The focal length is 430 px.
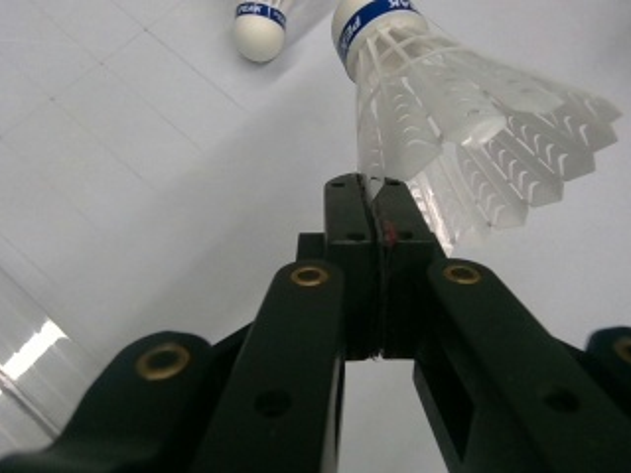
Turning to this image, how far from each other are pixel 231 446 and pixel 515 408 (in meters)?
0.034

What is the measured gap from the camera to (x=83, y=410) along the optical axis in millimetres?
55

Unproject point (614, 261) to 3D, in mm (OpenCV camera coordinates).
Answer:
(251, 21, 344)

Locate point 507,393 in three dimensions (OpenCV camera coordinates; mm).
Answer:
(25, 20, 53)

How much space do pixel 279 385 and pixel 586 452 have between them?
0.037m

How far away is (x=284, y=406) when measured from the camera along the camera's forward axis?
5.5 cm

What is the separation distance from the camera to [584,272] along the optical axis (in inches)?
13.36

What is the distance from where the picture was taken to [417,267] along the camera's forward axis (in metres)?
0.087

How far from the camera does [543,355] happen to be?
2.33 inches

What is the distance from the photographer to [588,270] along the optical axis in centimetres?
34.0

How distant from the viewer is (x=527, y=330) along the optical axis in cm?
6.4

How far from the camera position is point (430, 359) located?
0.083m

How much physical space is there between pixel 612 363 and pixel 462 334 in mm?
21

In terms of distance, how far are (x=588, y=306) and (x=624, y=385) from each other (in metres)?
0.331

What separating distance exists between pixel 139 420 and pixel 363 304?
4.9 cm

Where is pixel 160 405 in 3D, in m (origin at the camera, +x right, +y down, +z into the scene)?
(-0.020, 0.021, 0.055)

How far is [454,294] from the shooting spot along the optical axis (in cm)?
7.4
